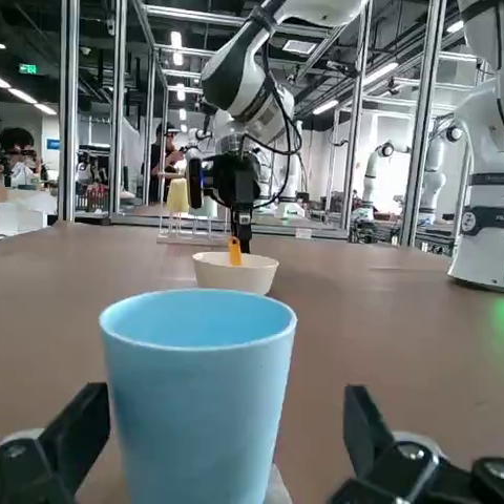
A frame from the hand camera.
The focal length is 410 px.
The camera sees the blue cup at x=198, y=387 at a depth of 0.13 m.
